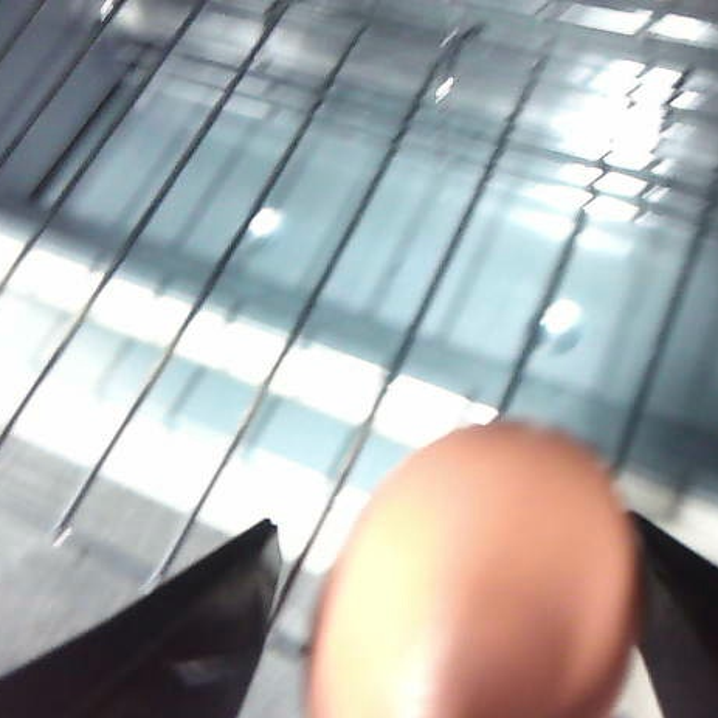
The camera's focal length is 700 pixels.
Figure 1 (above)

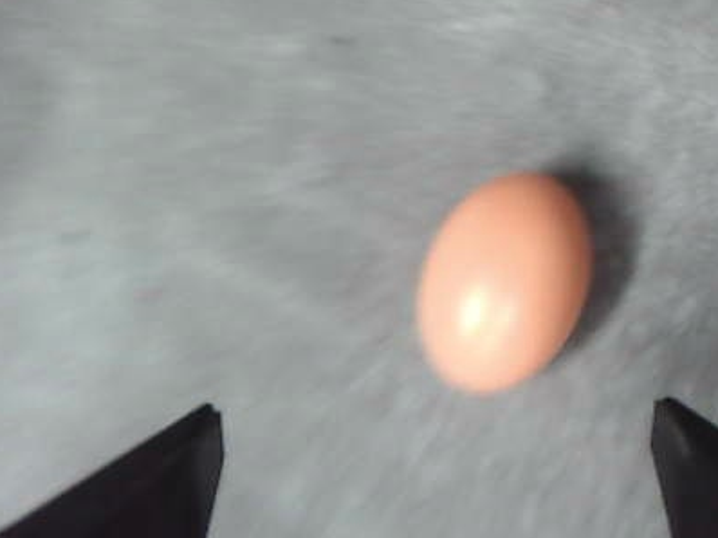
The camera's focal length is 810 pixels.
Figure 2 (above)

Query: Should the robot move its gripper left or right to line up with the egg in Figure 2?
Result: Right.
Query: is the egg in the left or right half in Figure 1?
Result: Right.
